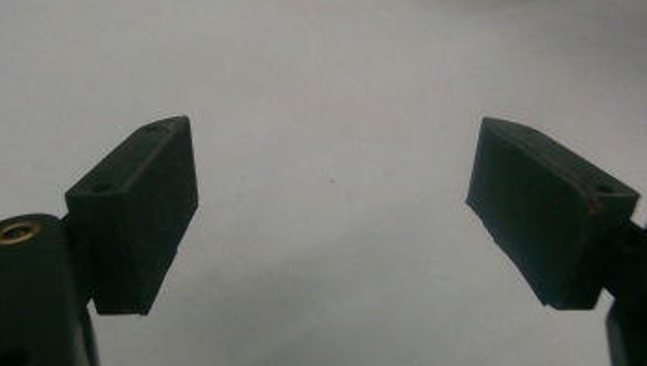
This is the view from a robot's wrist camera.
Input: how much behind the surface at x=274, y=315 is the surface at x=442, y=10
A rough figure will do.
Output: 144 millimeters
Input: What is the distance between the camera and the surface at x=585, y=139? A rough figure will do.
Output: 223 millimeters
Input: Check whether the surface at x=612, y=19 lies at a greater depth than the surface at x=457, y=211. True or false?
Output: true
